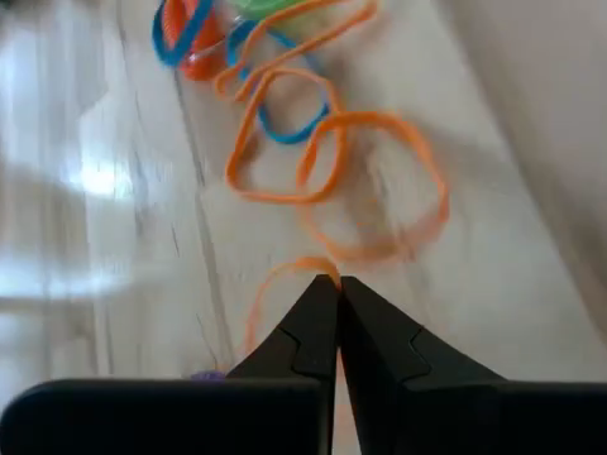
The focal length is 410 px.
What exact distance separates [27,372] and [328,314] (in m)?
0.259

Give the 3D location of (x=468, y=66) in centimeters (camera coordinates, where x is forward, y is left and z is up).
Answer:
(14.0, -5.6, 5.5)

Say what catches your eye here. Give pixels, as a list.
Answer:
- orange rubber band (378, 190)

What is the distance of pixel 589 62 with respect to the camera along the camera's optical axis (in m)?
0.122

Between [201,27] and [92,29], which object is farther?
[92,29]

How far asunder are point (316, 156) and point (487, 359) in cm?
9.5

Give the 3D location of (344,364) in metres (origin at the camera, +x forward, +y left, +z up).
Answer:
(0.094, -0.009, -0.032)

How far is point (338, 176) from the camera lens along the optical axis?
0.160 m

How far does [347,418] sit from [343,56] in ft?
0.457

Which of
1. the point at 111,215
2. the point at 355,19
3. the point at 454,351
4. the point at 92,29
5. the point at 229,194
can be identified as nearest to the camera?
the point at 454,351

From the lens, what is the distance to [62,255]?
25.4 centimetres

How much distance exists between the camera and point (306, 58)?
0.177m

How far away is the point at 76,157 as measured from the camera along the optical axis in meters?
0.267

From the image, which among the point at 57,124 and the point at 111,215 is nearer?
the point at 111,215

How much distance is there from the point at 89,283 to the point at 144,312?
5.4 centimetres

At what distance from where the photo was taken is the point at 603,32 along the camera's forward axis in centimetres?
12.1

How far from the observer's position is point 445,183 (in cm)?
13.8

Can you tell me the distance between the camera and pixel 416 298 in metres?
0.136
